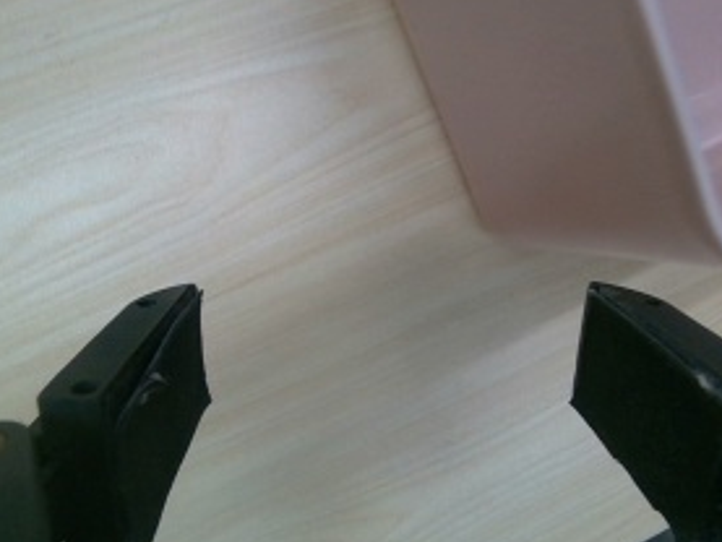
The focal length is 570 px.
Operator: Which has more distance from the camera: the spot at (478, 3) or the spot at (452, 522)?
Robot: The spot at (452, 522) is deeper.
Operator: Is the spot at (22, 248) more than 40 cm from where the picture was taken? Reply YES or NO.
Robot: NO
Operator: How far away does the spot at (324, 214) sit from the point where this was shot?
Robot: Around 22.7 cm.
